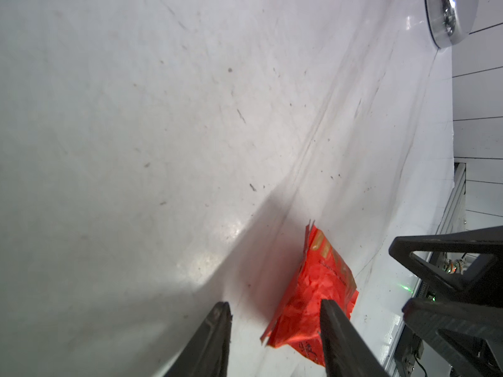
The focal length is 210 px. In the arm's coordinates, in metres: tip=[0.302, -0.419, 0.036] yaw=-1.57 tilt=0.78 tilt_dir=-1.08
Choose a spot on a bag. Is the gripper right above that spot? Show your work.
Bag: at (323, 279)
Spot straight below the gripper: (249, 293)
Gap right in the picture ≈ 0.028 m
Gap up in the picture ≈ 0.006 m
Picture right, in the arm's axes = (cos(yaw), sin(yaw)) = (cos(-1.57), sin(-1.57)) = (0.001, -1.000)
Picture up, in the arm's axes = (-sin(yaw), cos(yaw)) = (1.000, 0.001)
Move = gap right · picture right + gap up · picture up = 0.028 · (0.001, -1.000) + 0.006 · (1.000, 0.001) = (0.006, -0.028) m
Goal = tip + move = (0.302, -0.419) + (0.006, -0.028) = (0.308, -0.447) m
Length of the move = √(0.006² + (-0.028)²) = 0.029 m
Lined up (within 0.02 m)? 0.029 ≥ 0.02, so no
